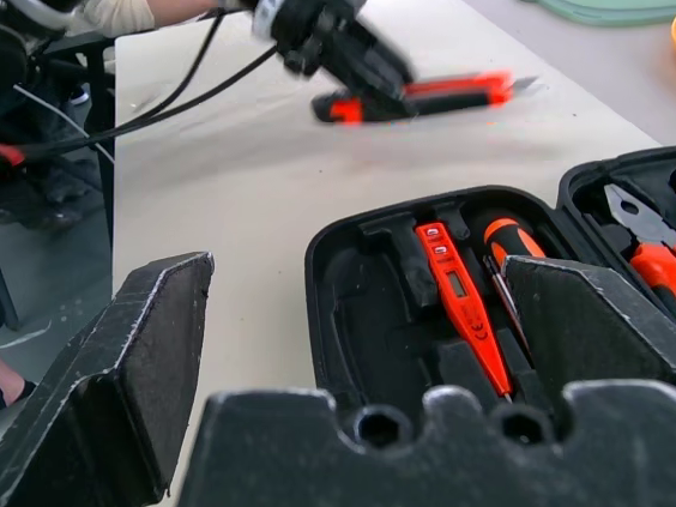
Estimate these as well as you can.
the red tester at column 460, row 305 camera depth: 0.233 meters
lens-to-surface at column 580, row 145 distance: 0.342 meters
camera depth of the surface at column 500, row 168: 0.334 meters
